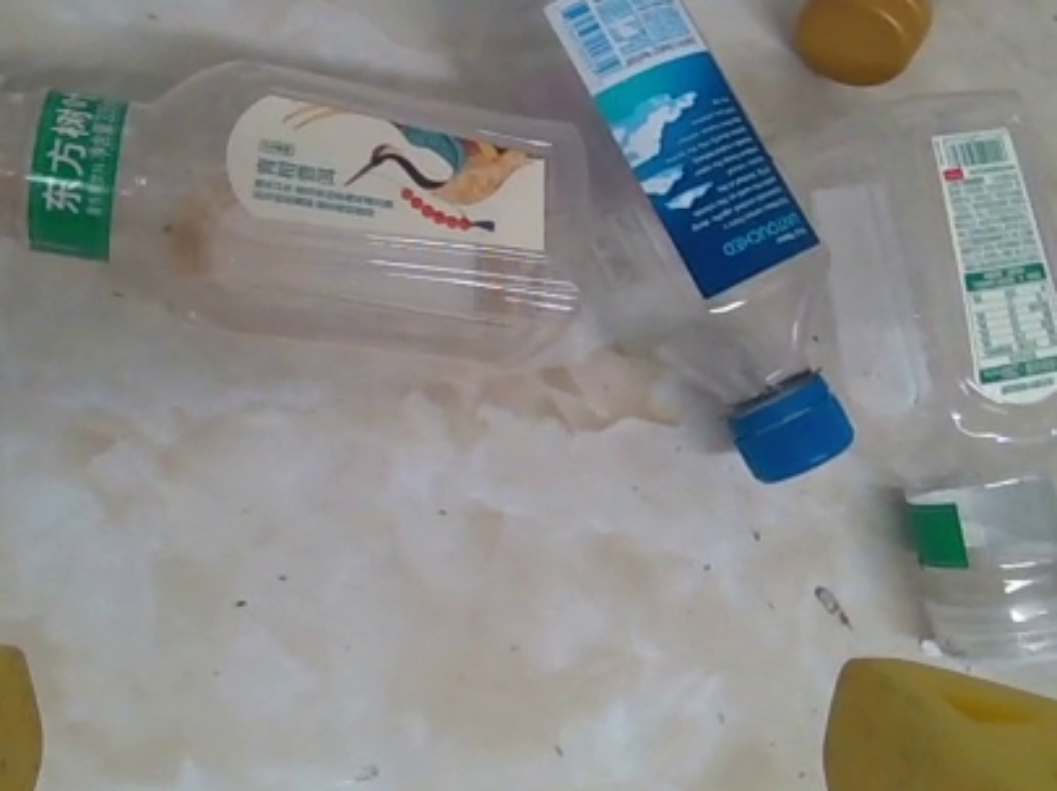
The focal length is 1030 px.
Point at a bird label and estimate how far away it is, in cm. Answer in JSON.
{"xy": [313, 165], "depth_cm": 23.7}
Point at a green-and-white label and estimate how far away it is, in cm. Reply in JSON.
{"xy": [74, 154], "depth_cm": 23.2}
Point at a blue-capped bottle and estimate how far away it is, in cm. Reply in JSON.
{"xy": [706, 243], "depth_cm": 26.5}
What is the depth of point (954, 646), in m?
0.29
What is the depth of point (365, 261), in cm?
23.9
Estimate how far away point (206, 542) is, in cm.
26.3
